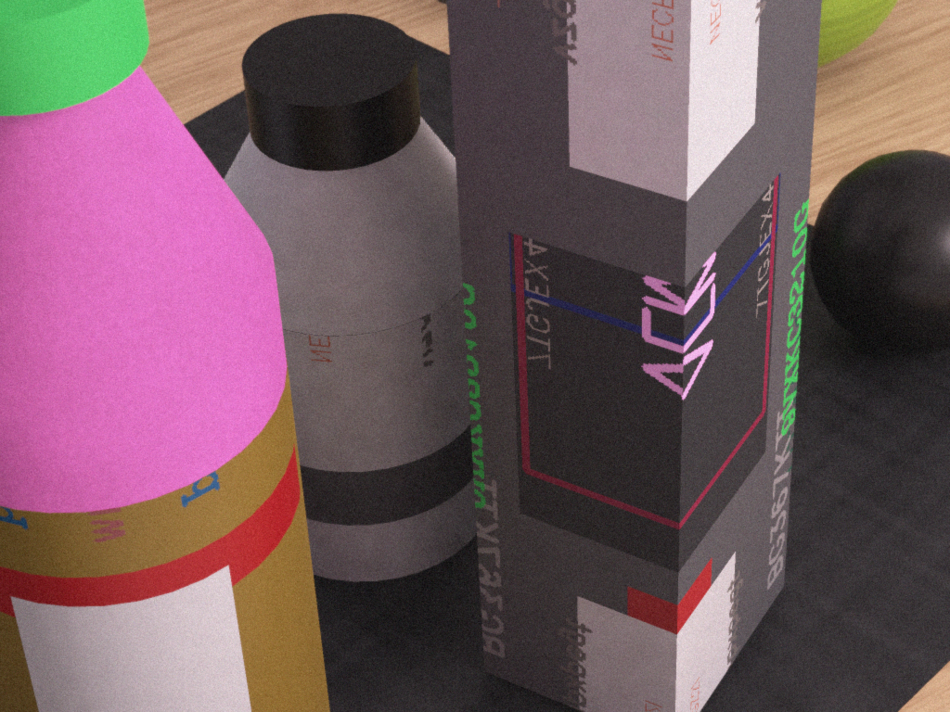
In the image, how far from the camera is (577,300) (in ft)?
1.127

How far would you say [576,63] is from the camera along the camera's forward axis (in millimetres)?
316

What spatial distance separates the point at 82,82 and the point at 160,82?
301mm

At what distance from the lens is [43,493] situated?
30.0 cm

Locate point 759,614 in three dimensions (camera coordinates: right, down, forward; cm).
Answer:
(5.3, 4.8, 41.7)

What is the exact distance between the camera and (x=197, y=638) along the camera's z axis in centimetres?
32.3

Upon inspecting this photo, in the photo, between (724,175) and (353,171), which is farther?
(353,171)

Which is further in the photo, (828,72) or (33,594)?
(828,72)

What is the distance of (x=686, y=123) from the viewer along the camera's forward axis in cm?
31.2

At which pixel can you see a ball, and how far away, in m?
(888,252), 0.450 m

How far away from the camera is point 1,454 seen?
0.297m

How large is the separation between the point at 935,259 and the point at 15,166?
0.224 m

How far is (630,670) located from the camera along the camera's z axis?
38.9 cm

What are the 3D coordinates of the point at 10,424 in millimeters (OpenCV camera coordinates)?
(-60, 9, 293)

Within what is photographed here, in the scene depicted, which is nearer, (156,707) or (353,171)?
(156,707)

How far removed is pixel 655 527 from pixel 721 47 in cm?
8.7

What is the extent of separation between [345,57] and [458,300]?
49 mm

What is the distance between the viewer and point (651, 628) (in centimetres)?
38.0
